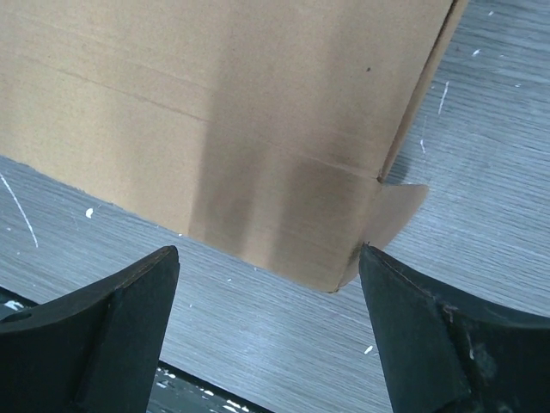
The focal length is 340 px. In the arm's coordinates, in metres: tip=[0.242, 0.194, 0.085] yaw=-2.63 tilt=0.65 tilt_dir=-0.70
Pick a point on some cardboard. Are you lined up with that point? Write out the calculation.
Cardboard: at (243, 124)
Going straight down, the gripper lands at: (265, 250)
Gap right in the picture ≈ -0.006 m
Gap up in the picture ≈ 0.054 m
Picture right, in the arm's axes = (cos(yaw), sin(yaw)) = (cos(-2.63), sin(-2.63)) = (-0.872, -0.490)
Picture up, in the arm's axes = (-sin(yaw), cos(yaw)) = (0.490, -0.872)
Move = gap right × picture right + gap up × picture up = -0.006 × (-0.872, -0.490) + 0.054 × (0.490, -0.872) = (0.032, -0.044) m
New position = tip + move = (0.242, 0.194) + (0.032, -0.044) = (0.274, 0.150) m
Length of the move = √(0.032² + (-0.044)²) = 0.054 m
Lined up (within 0.02 m)? 0.054 ≥ 0.02, so no
